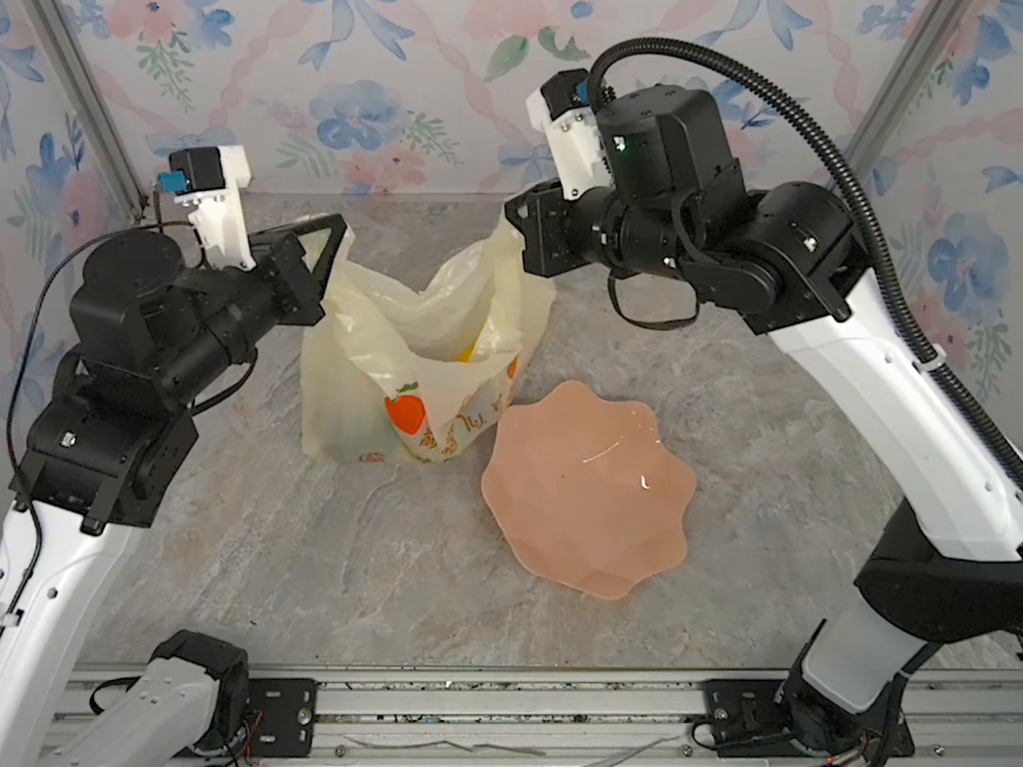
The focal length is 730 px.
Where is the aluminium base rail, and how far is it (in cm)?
(394, 745), 74.4 cm
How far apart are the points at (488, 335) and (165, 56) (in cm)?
67.6
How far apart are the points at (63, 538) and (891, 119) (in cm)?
120.7
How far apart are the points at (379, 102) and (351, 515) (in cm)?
61.7
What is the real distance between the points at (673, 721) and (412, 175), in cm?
85.9
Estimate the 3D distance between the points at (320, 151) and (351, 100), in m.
0.120
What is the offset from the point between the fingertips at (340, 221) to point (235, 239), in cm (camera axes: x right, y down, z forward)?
-6.3, 1.9, -8.7
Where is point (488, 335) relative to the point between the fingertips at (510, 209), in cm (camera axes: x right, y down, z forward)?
-1.2, 12.1, 10.8
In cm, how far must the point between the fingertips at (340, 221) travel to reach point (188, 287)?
18.3
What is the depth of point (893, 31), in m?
1.051
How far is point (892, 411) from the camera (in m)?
0.422
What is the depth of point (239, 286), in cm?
52.1
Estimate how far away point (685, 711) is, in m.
0.775
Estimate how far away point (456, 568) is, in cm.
86.0
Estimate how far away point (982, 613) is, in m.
0.434
